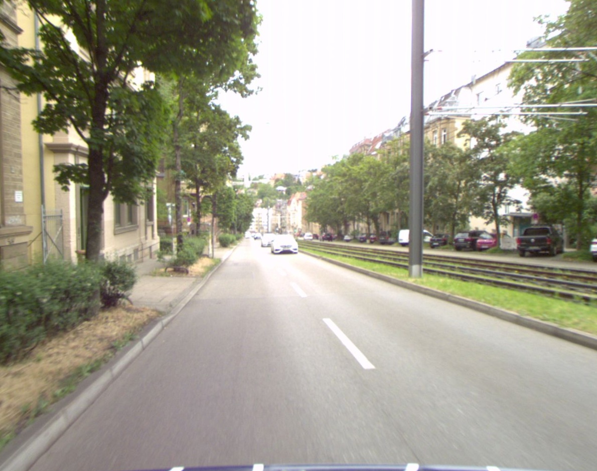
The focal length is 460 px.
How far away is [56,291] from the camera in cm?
492

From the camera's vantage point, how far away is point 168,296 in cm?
1168

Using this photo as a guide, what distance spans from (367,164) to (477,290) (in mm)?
52551

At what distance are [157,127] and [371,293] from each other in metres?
7.32

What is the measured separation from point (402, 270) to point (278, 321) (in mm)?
10531

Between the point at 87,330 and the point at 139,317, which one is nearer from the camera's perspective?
the point at 87,330

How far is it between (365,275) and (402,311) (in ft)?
22.2

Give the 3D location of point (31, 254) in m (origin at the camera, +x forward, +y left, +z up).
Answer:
(12.83, 7.94, -0.57)

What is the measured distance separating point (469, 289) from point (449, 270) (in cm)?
556

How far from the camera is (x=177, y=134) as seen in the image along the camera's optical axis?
1746 cm

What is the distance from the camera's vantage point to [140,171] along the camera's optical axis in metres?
6.51

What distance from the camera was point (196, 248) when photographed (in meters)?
16.5

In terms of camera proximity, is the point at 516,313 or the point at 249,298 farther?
the point at 249,298

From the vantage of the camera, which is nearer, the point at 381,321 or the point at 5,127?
the point at 381,321

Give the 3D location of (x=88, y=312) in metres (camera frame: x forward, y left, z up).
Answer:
(6.48, 3.14, -1.14)

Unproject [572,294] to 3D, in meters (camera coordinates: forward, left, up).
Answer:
(11.72, -6.54, -1.44)

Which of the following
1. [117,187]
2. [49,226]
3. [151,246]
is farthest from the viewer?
[151,246]

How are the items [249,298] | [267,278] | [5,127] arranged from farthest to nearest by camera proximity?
[267,278] > [249,298] > [5,127]

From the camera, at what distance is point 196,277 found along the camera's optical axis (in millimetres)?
15983

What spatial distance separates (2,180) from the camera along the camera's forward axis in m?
9.31

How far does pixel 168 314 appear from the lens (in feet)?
30.2

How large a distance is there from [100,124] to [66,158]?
7.12m

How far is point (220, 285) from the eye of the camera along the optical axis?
1467cm
